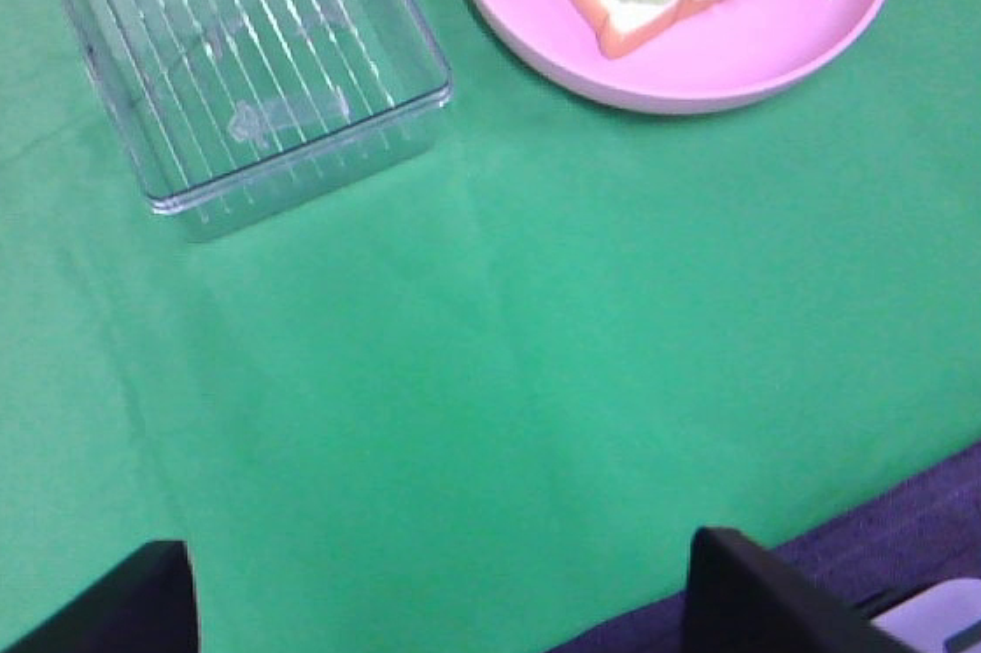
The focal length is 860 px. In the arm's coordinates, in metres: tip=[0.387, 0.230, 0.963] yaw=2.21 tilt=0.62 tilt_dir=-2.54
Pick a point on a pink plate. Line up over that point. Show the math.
Pink plate: pixel (738, 55)
Going straight down, the gripper lands at: (403, 595)
Gap right in the image ~ 0.153 m
Gap up in the image ~ 0.250 m
Image right, in the arm's axes = (cos(yaw), sin(yaw)) = (cos(2.21), sin(2.21)) = (-0.597, 0.803)
Image up, in the arm's axes = (-sin(yaw), cos(yaw)) = (-0.803, -0.597)
Move = gap right * image right + gap up * image up = 0.153 * (-0.597, 0.803) + 0.250 * (-0.803, -0.597) = (-0.292, -0.026) m
New position = tip + move = (0.387, 0.230) + (-0.292, -0.026) = (0.095, 0.204) m
Distance to move = sqrt((-0.292)**2 + (-0.026)**2) = 0.293 m
Lined up to begin with (within 0.02 m)? 0.293 >= 0.02, so no
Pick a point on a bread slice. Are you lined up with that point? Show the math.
Bread slice: pixel (624, 25)
Going straight down, the gripper lands at: (403, 595)
Gap right in the image ~ 0.094 m
Gap up in the image ~ 0.252 m
Image right, in the arm's axes = (cos(yaw), sin(yaw)) = (cos(2.21), sin(2.21)) = (-0.597, 0.803)
Image up, in the arm's axes = (-sin(yaw), cos(yaw)) = (-0.803, -0.597)
Move = gap right * image right + gap up * image up = 0.094 * (-0.597, 0.803) + 0.252 * (-0.803, -0.597) = (-0.258, -0.075) m
New position = tip + move = (0.387, 0.230) + (-0.258, -0.075) = (0.129, 0.155) m
Distance to move = sqrt((-0.258)**2 + (-0.075)**2) = 0.269 m
Lined up (within 0.02 m)? 0.269 >= 0.02, so no
